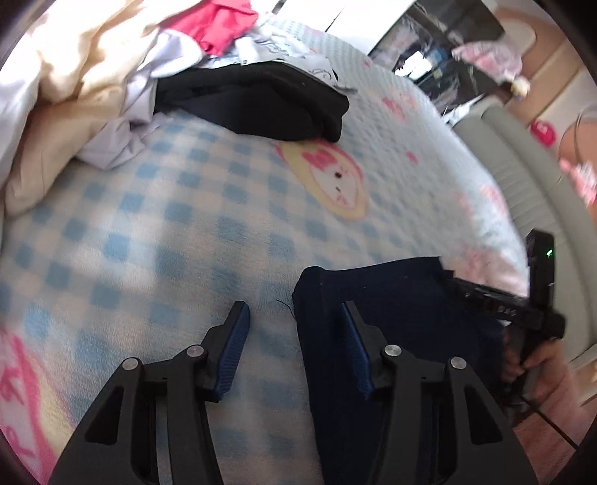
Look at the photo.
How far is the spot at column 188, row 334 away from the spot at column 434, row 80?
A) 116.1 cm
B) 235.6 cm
B)
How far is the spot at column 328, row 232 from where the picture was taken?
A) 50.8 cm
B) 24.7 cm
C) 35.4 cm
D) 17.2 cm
D)
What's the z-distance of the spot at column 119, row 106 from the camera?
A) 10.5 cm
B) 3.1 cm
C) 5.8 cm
A)
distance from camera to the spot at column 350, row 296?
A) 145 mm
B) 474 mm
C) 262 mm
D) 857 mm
A)
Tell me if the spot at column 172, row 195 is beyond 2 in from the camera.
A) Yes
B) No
A)
